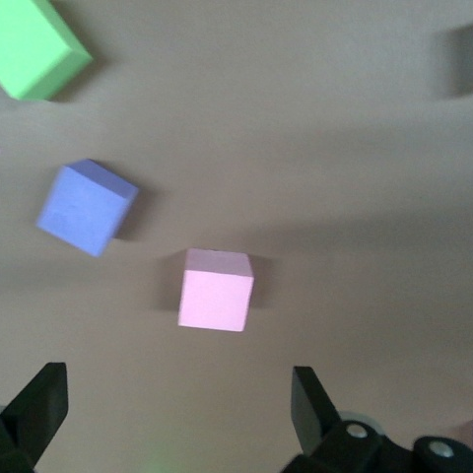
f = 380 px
Q1. Can you confirm the jaws are lined up with the purple block near 88,202 to within 4.9 centimetres? Reply YES or NO.
A1. NO

Q2. Can you confirm the jaws are lined up with the deep pink block near 217,276 to within 5 centimetres? Reply YES or NO.
A2. YES

Q3. How far laterally do the gripper fingers have to travel to be aligned with the green block near 20,38?
A3. It's 12.9 centimetres to the left.

